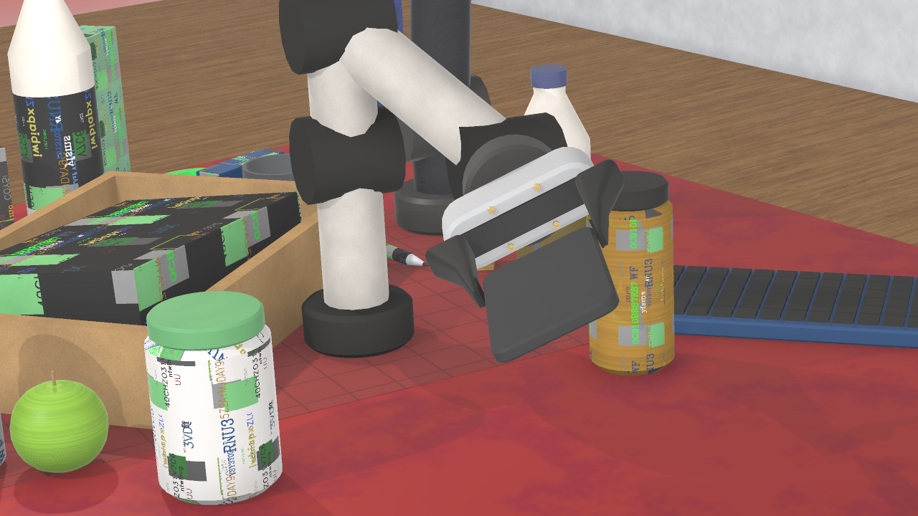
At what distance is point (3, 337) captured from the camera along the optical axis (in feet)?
4.598

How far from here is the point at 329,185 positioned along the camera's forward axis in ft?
4.775

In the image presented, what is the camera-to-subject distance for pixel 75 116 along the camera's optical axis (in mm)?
1762

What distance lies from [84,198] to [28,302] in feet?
0.981

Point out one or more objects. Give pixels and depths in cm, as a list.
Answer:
- phone (547,294): 107.9 cm
- box (140,255): 144.2 cm

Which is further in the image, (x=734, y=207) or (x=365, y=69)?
(x=734, y=207)

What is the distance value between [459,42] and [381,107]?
269 millimetres

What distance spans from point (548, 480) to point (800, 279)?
0.396 m

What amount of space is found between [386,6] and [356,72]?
0.179 ft

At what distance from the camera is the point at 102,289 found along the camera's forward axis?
1404 mm

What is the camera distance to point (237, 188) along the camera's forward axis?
5.646 ft

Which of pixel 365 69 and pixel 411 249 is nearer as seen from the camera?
pixel 365 69

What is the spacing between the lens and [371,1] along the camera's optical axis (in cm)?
143.1

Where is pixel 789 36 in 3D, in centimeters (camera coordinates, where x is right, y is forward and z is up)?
(87.7, 505.7, 58.9)

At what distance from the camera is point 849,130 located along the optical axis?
4.513 m

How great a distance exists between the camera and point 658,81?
508.3cm

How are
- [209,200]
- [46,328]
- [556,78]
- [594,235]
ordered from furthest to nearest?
[209,200] > [556,78] > [46,328] > [594,235]

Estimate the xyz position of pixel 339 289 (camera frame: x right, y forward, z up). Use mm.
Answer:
(-94, 1498, -25)
